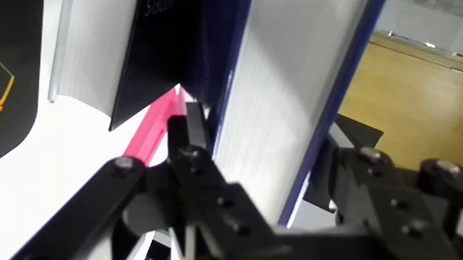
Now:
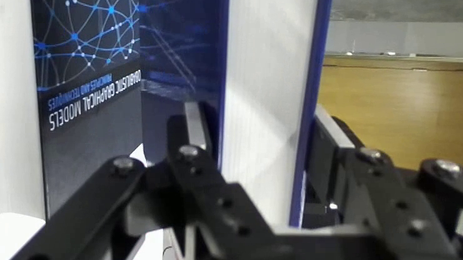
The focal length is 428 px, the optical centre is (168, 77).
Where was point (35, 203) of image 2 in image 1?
[103, 96]
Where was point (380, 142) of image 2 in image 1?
[392, 130]
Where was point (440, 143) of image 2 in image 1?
[449, 147]
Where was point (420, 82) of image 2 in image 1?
[452, 83]
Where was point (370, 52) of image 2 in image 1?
[412, 39]
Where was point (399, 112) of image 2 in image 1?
[420, 107]
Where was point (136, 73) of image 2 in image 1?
out of view
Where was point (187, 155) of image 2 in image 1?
on the gripper
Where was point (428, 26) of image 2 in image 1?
out of view
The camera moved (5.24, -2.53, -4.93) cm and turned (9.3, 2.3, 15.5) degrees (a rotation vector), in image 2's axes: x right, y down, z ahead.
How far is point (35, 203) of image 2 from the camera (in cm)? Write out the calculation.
In image 1: (103, 96)
Lens distortion: small
Corrected for the turn = (103, 96) rotated by (-9.3, -2.3, -15.5) degrees = (101, 186)
Shift in x = 101 - 35 = 66 px
Pixels from centre = 101 - 168 = -67 px
Depth = (focal length × move right - pixels from centre × move ahead) / shift = (428 × 5.24 - (-67) × (-4.93)) / 66 = (2242.72 - 330.31) / 66 = 1912.41 / 66 = 29.0 cm
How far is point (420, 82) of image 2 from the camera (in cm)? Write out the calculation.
In image 1: (452, 83)
Lens distortion: small
Corrected for the turn = (452, 83) rotated by (-9.3, -2.3, -15.5) degrees = (429, 79)
Shift in x = 429 - 420 = 9 px, too small to triangulate
Estimated depth ≈ 338.9 cm
